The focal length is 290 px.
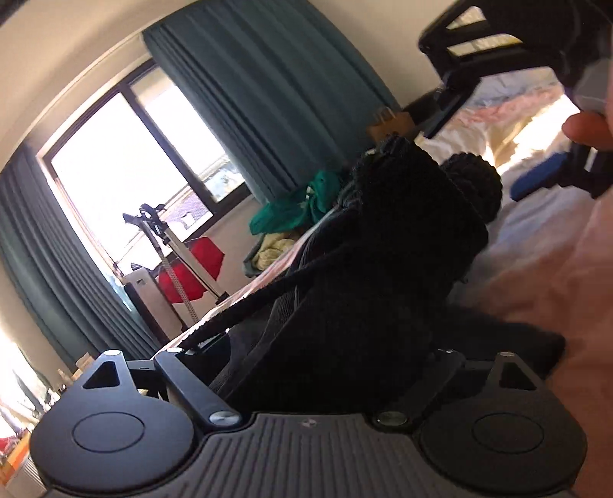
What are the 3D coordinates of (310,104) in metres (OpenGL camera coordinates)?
(0.006, 1.074, -1.663)

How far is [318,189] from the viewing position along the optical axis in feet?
4.534

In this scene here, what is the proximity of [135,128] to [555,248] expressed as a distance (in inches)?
89.76

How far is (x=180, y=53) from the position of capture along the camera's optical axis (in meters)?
1.365

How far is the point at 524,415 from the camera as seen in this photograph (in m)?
0.051

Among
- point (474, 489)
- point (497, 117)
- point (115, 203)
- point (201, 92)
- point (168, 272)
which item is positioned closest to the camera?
point (474, 489)

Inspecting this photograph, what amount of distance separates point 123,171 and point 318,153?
1.398 metres

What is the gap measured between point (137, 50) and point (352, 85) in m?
1.641

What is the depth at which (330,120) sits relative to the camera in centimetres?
171.7

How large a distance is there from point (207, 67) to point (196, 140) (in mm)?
524

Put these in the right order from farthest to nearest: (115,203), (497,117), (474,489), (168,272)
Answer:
1. (115,203)
2. (168,272)
3. (497,117)
4. (474,489)

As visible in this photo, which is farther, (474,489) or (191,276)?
(191,276)

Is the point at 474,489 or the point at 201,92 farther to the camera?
the point at 201,92

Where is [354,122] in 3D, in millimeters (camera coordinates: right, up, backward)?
(305, 997, -1772)

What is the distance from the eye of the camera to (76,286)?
1435mm

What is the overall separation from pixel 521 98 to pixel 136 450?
91.5 cm

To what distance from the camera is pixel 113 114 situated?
1544 mm

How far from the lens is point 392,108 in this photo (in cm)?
154.1

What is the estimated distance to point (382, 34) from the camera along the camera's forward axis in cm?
141.6

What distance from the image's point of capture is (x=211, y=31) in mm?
1390

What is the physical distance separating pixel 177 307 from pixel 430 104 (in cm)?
191.7

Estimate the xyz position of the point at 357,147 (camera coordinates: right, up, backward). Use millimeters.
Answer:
(323, 815, -1796)

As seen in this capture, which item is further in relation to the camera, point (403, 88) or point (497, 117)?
point (403, 88)
